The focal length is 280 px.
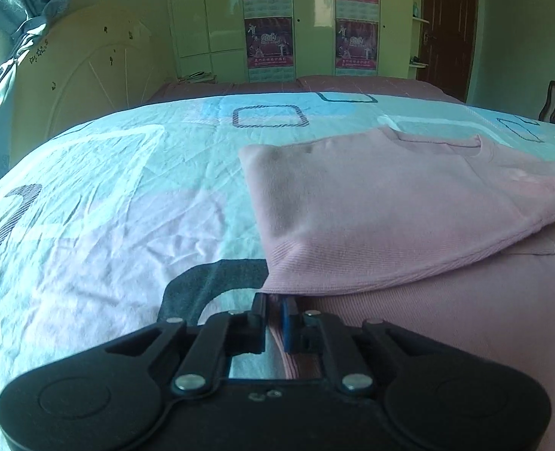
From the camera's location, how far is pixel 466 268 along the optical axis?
165 millimetres

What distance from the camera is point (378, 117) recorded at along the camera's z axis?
15.96 inches

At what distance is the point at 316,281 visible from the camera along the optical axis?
156mm

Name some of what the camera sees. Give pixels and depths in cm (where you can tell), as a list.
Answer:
- dark door (449, 33): 222.8 cm
- blue curtain (12, 52)
- cream headboard (92, 75): 82.7 cm
- pink sweater (377, 204): 21.1 cm
- pink bedcover (358, 84): 152.8 cm
- patterned bedsheet (111, 204): 23.3 cm

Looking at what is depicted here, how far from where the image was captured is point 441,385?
2.07 inches

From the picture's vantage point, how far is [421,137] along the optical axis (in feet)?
1.125

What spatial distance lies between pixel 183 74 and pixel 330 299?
8.222 ft

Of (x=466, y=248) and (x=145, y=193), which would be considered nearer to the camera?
(x=466, y=248)

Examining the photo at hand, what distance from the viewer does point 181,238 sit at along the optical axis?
0.655 ft

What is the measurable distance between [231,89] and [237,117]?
1410 millimetres

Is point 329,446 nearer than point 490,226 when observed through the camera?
Yes

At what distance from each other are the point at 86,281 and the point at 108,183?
139 mm

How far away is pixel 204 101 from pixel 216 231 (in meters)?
0.371

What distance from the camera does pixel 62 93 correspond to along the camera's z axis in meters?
0.665

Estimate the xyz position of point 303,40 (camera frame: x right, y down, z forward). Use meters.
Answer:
(0.219, -1.550, 1.998)

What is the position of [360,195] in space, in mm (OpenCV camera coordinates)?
(67, -25, 222)

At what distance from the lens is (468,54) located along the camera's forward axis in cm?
237.5

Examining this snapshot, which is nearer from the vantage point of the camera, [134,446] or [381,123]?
[134,446]
